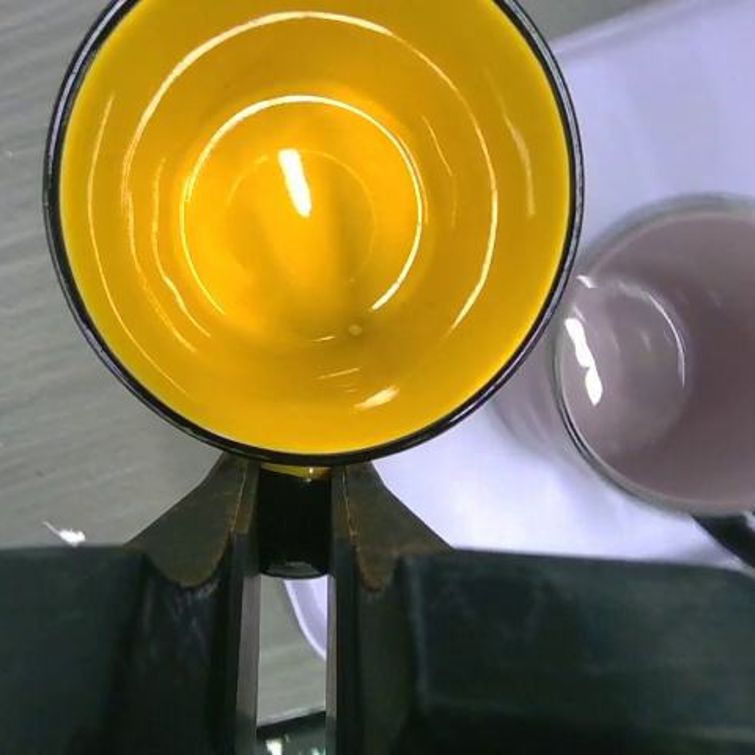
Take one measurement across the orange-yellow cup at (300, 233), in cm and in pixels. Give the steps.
Real size ≈ 8.8 cm
Opposite edges: (49, 233), (576, 233)
Apparent size = 576 - 49 = 527 px
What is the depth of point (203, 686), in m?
0.062
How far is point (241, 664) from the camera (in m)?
0.083
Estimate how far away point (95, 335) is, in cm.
10.5
